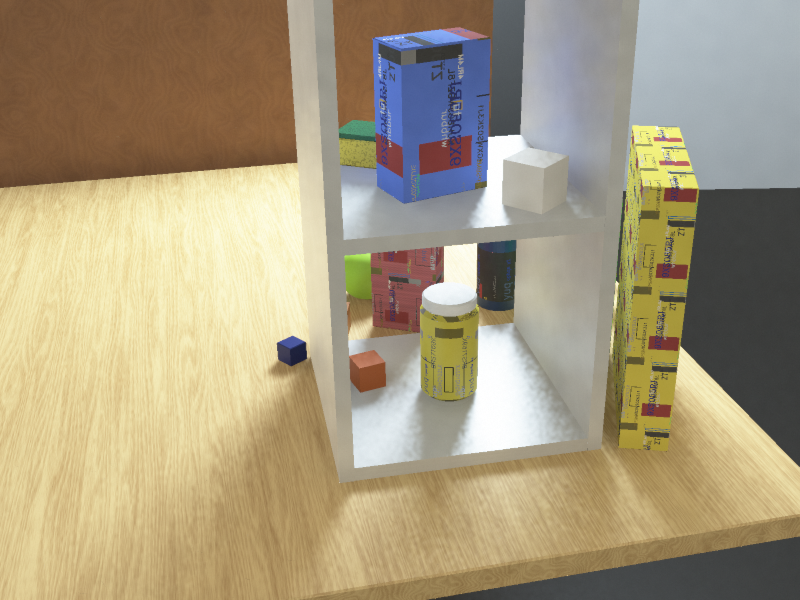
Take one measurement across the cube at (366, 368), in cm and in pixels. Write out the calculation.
Real span ≈ 4.6 cm
Edge pixels: (363, 352), (371, 389)
Span in the image = √((371 - 363)² + (389 - 352)²) = 38 px
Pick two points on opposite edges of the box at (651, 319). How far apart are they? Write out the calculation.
Real span ≈ 36.8 cm
Edge pixels: (640, 448), (668, 127)
Span in the image = √((668 - 640)² + (448 - 127)²) = 322 px
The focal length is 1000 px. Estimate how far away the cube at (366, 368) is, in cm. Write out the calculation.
Distance from the camera = focal length · real span / span in the image = 1000 · 4.6 / 38 = 121.1 cm
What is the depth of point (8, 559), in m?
0.975
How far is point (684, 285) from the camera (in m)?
1.026
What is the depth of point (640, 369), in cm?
107.6
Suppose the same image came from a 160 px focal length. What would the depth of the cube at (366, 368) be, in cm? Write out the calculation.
Distance from the camera = focal length · real span / span in the image = 160 · 4.6 / 38 = 19.4 cm
